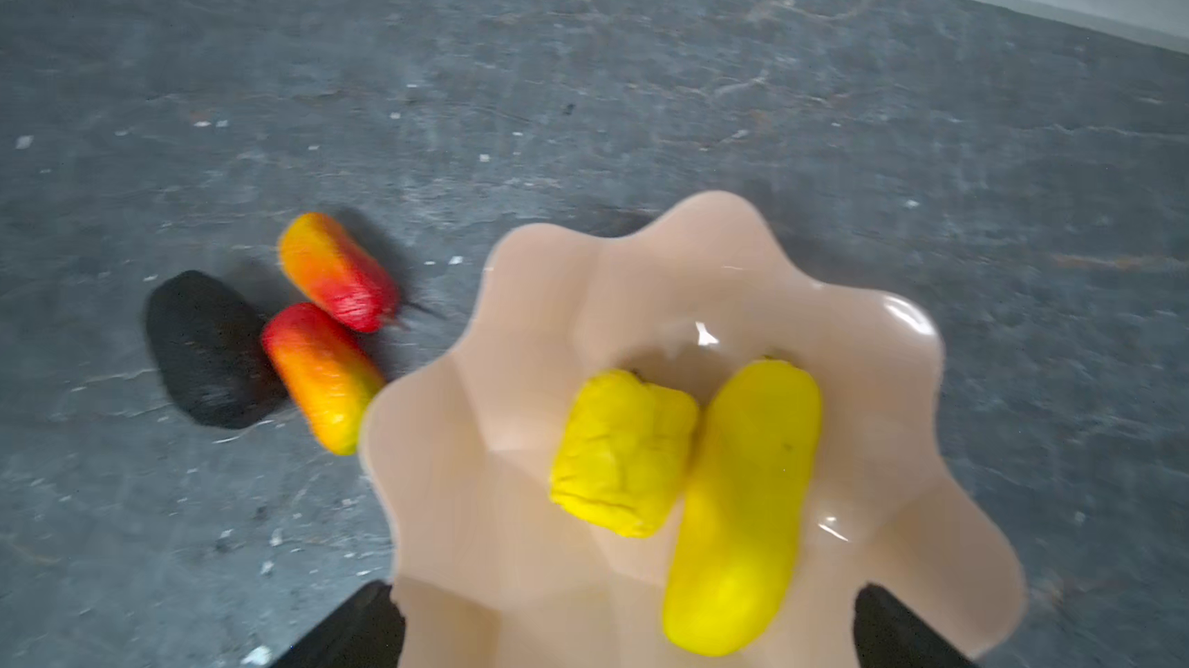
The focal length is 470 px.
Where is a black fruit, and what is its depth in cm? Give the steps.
Pixel: (204, 329)
Edge pixels: (180, 274), (244, 427)
Apparent span = sqrt((244 - 180)**2 + (427 - 274)**2) = 166 px
True span ~ 9.0 cm
Depth = focal length * true span / apparent span = 470 * 9.0 / 166 = 25.5 cm
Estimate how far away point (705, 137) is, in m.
0.307
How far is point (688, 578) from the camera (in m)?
0.196
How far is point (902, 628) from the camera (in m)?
0.079
